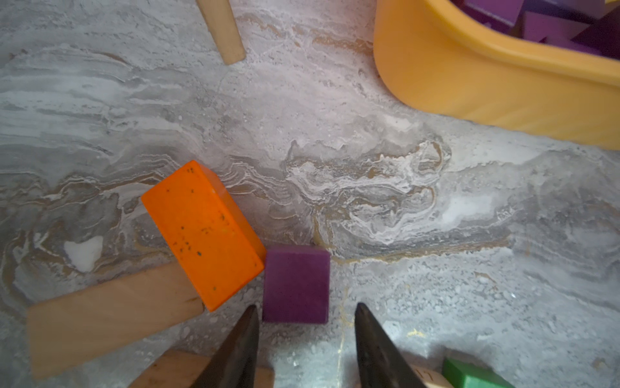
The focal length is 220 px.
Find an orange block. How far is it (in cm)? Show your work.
Position in the image: (201, 231)
Endpoints: (168, 176), (242, 287)
Size in pixels = sqrt((242 - 168)^2 + (287 - 176)^2) = 133 px
Actual size: about 5.8 cm
Depth = focal length * actual size / size in pixels = 220 * 5.8 / 133 = 9.6 cm
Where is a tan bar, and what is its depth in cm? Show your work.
Position in the image: (110, 312)
Endpoints: (95, 285), (121, 347)
Size in pixels = sqrt((121 - 95)^2 + (347 - 285)^2) = 67 px
Actual size: about 3.0 cm
Depth = focal length * actual size / size in pixels = 220 * 3.0 / 67 = 9.9 cm
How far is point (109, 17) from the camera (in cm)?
14.3
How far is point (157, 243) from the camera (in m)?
0.12
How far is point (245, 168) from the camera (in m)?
0.13
